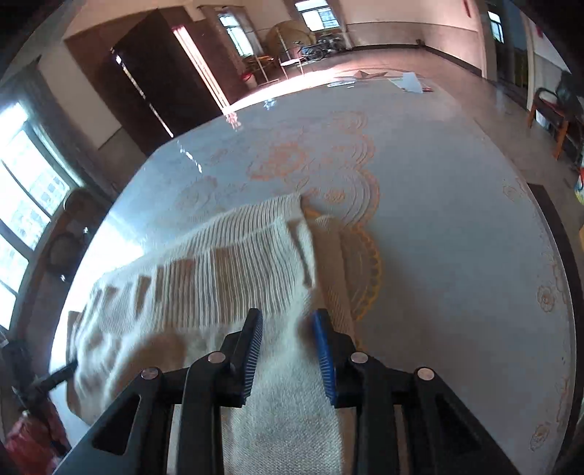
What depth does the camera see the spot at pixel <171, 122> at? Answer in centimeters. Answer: 263.3 centimeters
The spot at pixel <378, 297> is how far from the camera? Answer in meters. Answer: 0.154 meters
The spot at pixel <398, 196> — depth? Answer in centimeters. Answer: 19.6 centimeters
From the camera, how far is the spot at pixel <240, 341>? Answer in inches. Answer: 3.6 inches
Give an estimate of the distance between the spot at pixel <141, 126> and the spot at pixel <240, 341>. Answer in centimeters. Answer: 351.0 centimeters
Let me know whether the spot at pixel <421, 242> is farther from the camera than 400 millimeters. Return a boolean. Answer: false
